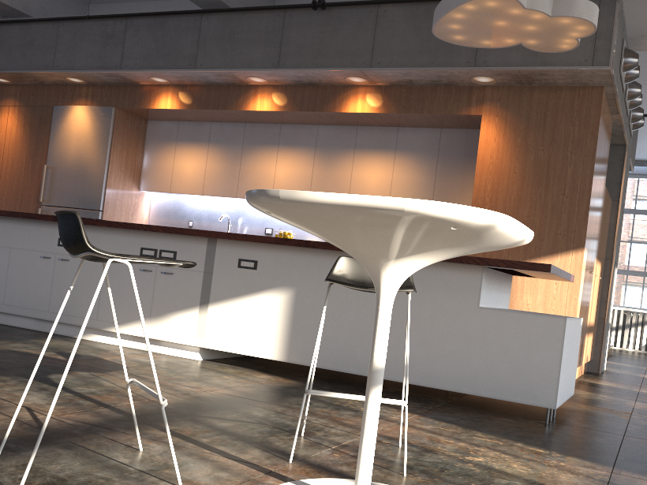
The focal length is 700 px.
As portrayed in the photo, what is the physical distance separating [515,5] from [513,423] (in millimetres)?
2701

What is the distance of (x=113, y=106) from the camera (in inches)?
340

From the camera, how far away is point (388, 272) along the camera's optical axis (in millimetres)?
2147

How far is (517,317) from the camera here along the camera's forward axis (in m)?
4.17

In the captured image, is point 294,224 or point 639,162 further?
point 639,162

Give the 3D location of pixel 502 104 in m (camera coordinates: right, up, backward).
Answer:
(1.67, 1.29, -6.50)

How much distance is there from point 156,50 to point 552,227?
4.58 meters

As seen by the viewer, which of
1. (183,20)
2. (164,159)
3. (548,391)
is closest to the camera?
(548,391)

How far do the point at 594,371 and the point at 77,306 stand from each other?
223 inches

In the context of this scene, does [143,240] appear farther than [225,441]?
Yes

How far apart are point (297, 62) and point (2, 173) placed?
460 cm

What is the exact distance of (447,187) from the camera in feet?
23.7

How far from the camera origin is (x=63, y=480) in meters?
2.19

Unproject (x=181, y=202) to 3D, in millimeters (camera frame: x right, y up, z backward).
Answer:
(-1779, 502, -9040)

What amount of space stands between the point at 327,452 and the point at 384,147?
16.9ft

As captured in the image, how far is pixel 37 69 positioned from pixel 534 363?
6.96 metres

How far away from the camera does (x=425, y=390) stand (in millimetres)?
4958

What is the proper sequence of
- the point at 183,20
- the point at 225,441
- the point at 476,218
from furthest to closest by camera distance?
the point at 183,20 > the point at 225,441 > the point at 476,218

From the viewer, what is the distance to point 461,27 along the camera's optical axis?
202 inches

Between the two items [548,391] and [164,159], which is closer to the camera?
[548,391]

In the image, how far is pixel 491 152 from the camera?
6498mm

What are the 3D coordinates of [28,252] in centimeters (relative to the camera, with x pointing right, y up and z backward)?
(-246, -9, -606)

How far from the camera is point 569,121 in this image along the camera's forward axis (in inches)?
244
